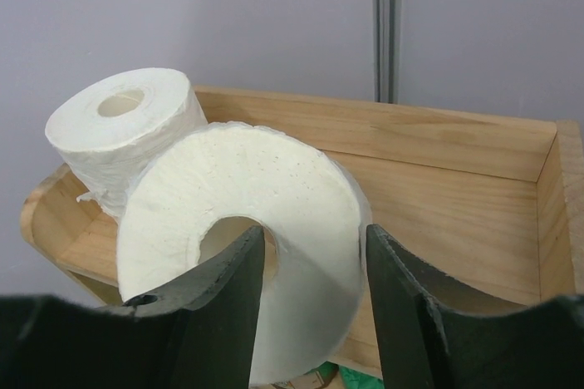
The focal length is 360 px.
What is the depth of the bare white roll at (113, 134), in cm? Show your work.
Real span ~ 11.2 cm
Edges: (76, 175), (174, 69)
Apparent span = sqrt((174 - 76)**2 + (175 - 69)**2) = 144 px
Depth = focal length * real span / apparent span = 360 * 11.2 / 144 = 28.0 cm
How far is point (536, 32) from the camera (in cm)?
38.6
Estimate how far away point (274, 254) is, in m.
0.156
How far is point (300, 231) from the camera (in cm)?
15.1
